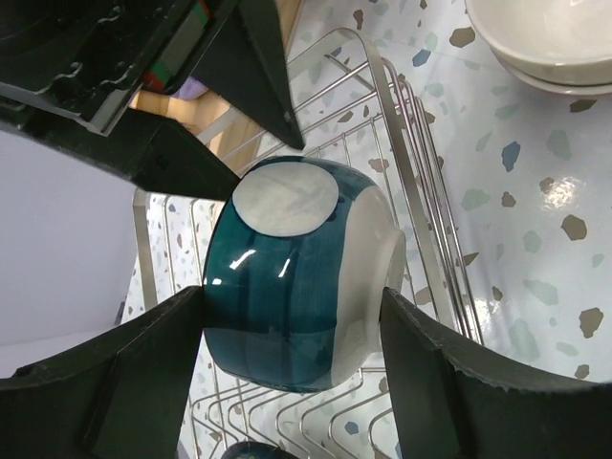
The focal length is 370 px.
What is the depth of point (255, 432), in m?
0.43
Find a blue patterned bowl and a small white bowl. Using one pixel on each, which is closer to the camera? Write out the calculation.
Blue patterned bowl: pixel (307, 248), depth ≈ 13.4 cm
Small white bowl: pixel (538, 33), depth ≈ 19.3 cm
Compare the depths: 13.4 < 19.3
Closer: blue patterned bowl
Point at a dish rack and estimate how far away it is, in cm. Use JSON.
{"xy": [274, 416], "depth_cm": 41.4}
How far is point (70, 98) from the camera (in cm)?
10.6
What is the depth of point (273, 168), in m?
0.15
